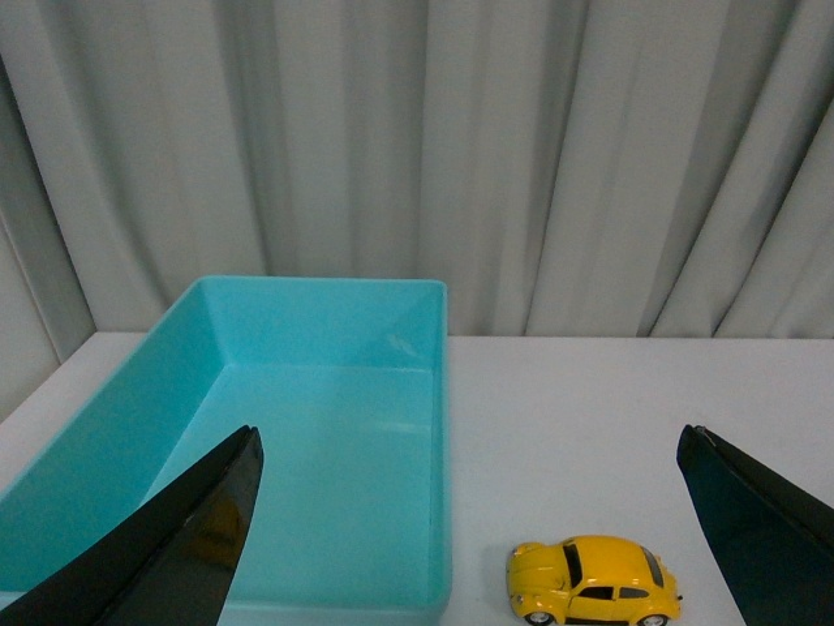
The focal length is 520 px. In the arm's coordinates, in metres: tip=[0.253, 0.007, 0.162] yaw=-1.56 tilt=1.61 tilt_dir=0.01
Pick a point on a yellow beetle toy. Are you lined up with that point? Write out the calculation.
Yellow beetle toy: at (593, 582)
Where the gripper would land if lowered straight down: below the picture
Gap right in the picture: about 0.100 m
Gap up in the picture: about 0.119 m
Picture right, in the arm's axes = (cos(yaw), sin(yaw)) = (cos(-1.56), sin(-1.56)) = (0.011, -1.000)
Picture up, in the arm's axes = (-sin(yaw), cos(yaw)) = (1.000, 0.011)
Move = gap right * picture right + gap up * picture up = 0.100 * (0.011, -1.000) + 0.119 * (1.000, 0.011) = (0.120, -0.099) m
Goal = tip + move = (0.253, 0.007) + (0.120, -0.099) = (0.373, -0.092) m
Length of the move = sqrt(0.120^2 + (-0.099)^2) = 0.156 m
Lined up (within 0.02 m)? 0.156 >= 0.02, so no
